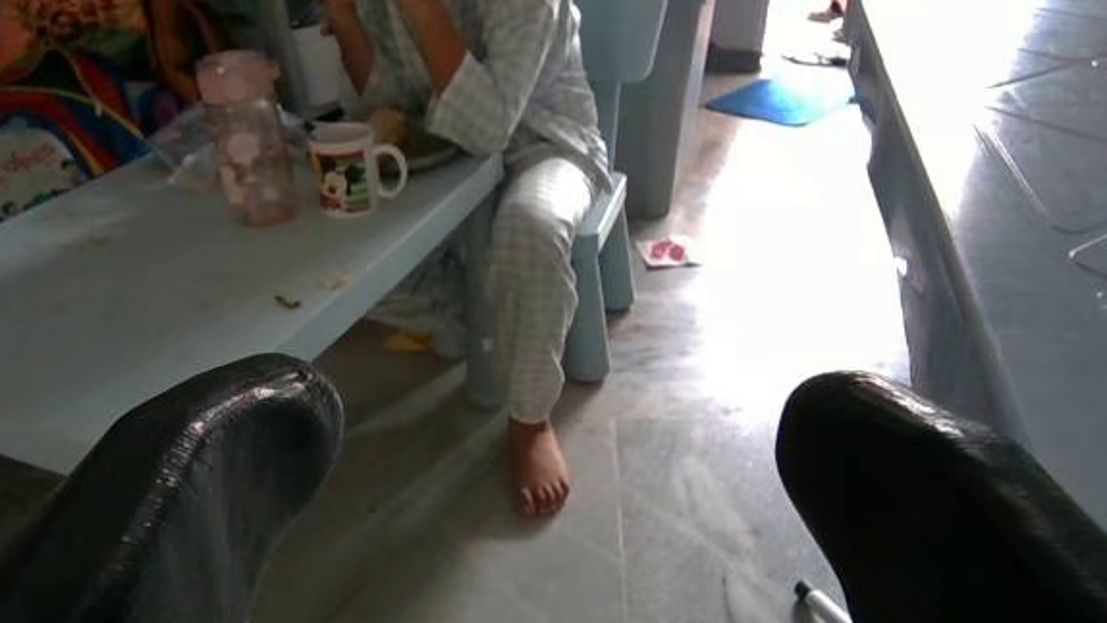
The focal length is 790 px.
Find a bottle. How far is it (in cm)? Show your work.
Position in the image: (240, 78)
Endpoints: (233, 50), (262, 224)
Size in the image = √((262 - 233)² + (224 - 50)²) = 176 px
Actual size ≈ 19.6 cm
Distance from the camera = focal length × actual size / size in the image = 790 × 19.6 / 176 = 88.0 cm
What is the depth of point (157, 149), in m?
1.14
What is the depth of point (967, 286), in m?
0.24
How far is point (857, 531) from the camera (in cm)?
9.0
